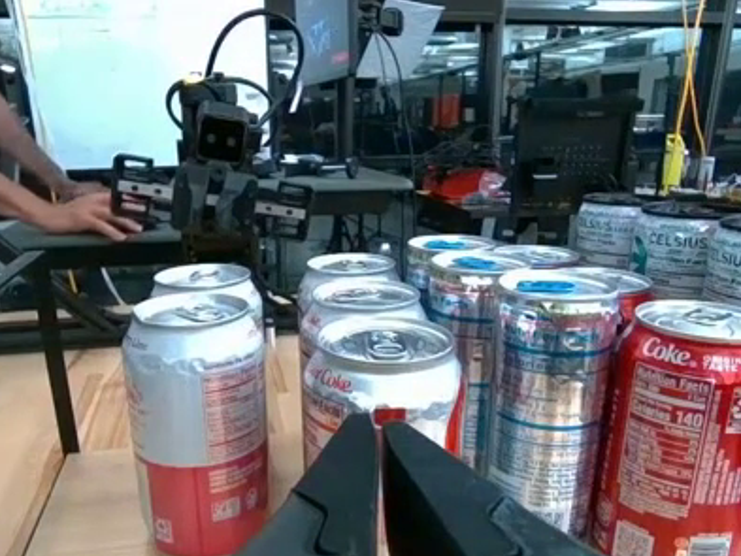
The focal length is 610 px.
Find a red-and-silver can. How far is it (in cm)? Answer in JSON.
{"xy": [200, 421], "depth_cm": 26.8}
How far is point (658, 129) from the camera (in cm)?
262.4
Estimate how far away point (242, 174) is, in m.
0.579
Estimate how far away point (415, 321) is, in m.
0.262
